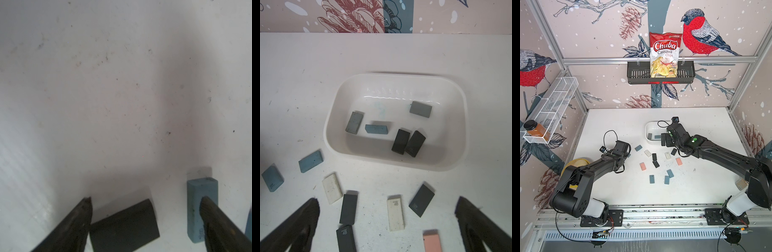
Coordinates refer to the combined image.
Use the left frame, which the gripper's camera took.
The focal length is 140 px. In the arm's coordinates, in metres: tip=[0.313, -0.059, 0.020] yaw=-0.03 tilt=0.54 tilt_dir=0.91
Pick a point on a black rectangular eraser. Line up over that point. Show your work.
Black rectangular eraser: pixel (124, 226)
Spot straight below the gripper: (138, 193)
Gap right in the picture ≈ -0.013 m
Gap up in the picture ≈ -0.015 m
Picture right, in the arm's axes = (cos(yaw), sin(yaw)) = (cos(-0.03), sin(-0.03)) = (1.000, -0.030)
Picture up, in the arm's axes = (-sin(yaw), cos(yaw)) = (0.030, 1.000)
Move = gap right × picture right + gap up × picture up = -0.013 × (1.000, -0.030) + (-0.015) × (0.030, 1.000) = (-0.013, -0.015) m
Goal = tip + move = (0.313, -0.059) + (-0.013, -0.015) = (0.300, -0.074) m
Distance to move = √((-0.013)² + (-0.015)²) = 0.01985 m
Lined up before moving (within 0.02 m)? 0.01985 < 0.02, so yes
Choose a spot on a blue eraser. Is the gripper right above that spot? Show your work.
Blue eraser: pixel (201, 192)
Spot straight below the gripper: (138, 193)
Gap right in the picture ≈ 0.049 m
Gap up in the picture ≈ -0.002 m
Picture right, in the arm's axes = (cos(yaw), sin(yaw)) = (cos(-0.03), sin(-0.03)) = (1.000, -0.030)
Picture up, in the arm's axes = (-sin(yaw), cos(yaw)) = (0.030, 1.000)
Move = gap right × picture right + gap up × picture up = 0.049 × (1.000, -0.030) + (-0.002) × (0.030, 1.000) = (0.049, -0.003) m
Goal = tip + move = (0.313, -0.059) + (0.049, -0.003) = (0.362, -0.062) m
Distance to move = √(0.049² + (-0.003)²) = 0.049 m
Lined up (within 0.02 m)? 0.049 ≥ 0.02, so no
